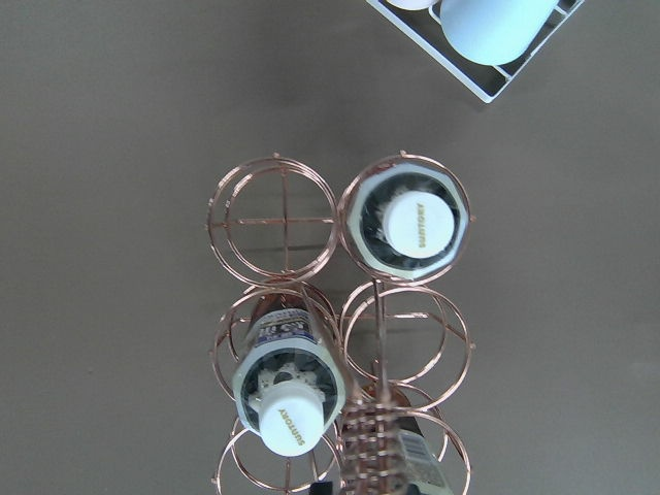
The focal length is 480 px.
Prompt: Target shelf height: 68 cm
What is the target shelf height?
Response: 68 cm

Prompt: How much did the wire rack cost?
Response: Can't tell from the photo.

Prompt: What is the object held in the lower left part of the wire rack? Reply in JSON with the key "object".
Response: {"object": "bottle"}

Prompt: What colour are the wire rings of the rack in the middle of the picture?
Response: The wire rings are a copper colour.

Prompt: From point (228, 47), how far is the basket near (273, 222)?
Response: 16.6 centimeters

